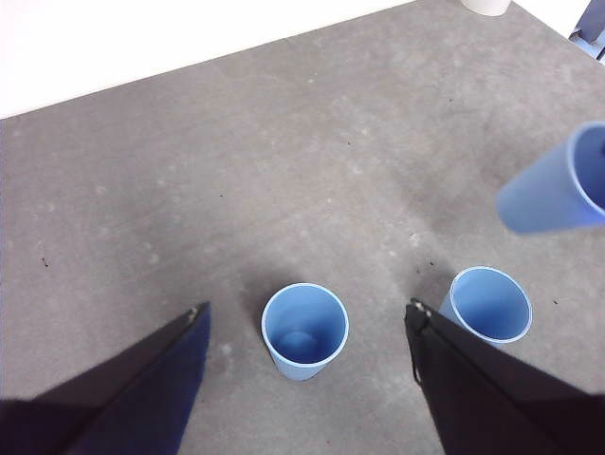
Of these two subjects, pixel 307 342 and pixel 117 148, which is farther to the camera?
pixel 117 148

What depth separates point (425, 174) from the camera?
675mm

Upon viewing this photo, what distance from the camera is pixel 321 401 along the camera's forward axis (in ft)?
1.57

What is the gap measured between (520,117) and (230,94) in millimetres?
512

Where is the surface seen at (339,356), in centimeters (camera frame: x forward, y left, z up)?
(50.6, -4.3, -15.2)

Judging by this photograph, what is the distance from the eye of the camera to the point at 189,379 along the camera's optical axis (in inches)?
4.44

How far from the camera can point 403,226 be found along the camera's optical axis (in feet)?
2.02

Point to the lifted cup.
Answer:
(554, 195)

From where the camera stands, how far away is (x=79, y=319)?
507mm

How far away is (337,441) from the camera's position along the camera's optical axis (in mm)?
456

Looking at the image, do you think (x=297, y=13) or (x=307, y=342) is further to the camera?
(x=297, y=13)

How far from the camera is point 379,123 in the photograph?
0.73 meters

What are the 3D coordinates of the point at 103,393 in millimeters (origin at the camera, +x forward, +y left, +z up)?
(81, 37, -31)

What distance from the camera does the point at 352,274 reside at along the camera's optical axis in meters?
0.57

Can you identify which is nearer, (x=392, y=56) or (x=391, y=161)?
(x=391, y=161)

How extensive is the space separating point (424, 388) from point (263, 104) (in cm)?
67.3

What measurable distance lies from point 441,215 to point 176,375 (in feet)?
1.90

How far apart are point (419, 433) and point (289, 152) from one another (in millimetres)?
428
